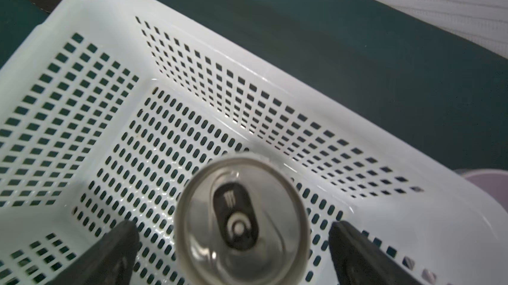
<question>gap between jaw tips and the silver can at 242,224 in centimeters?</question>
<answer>2 cm away.</answer>
